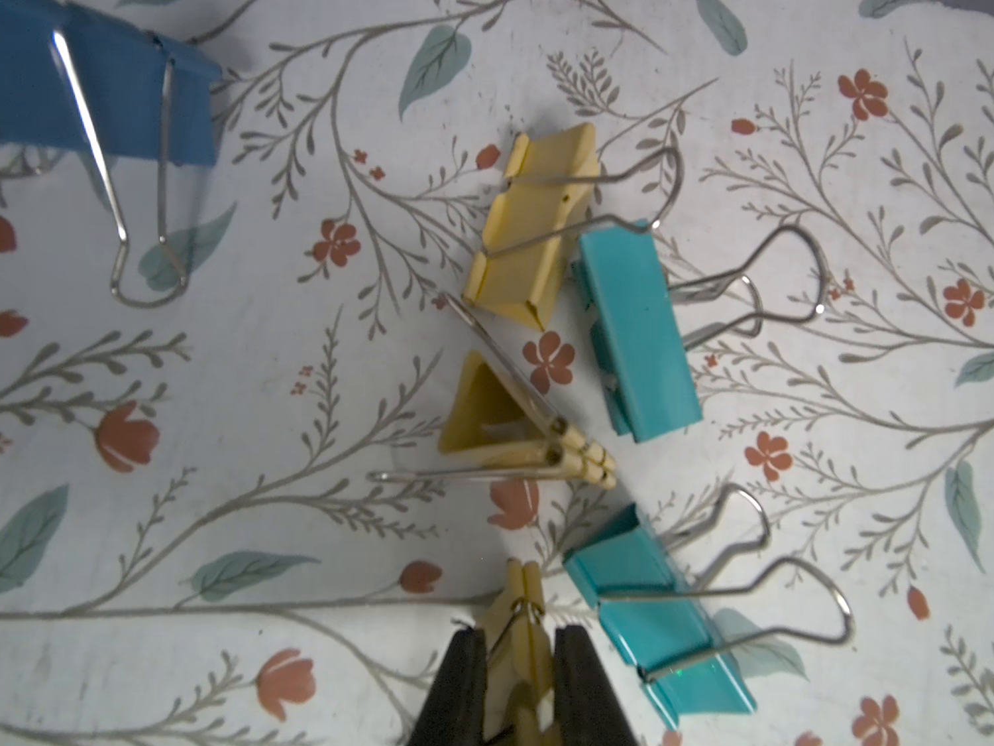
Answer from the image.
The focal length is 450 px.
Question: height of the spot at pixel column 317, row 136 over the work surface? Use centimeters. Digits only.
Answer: 0.0

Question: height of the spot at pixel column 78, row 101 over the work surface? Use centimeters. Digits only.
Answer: 3.4

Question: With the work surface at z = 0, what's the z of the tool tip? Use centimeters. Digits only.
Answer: 2.9

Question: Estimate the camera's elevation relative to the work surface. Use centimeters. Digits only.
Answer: 12.9

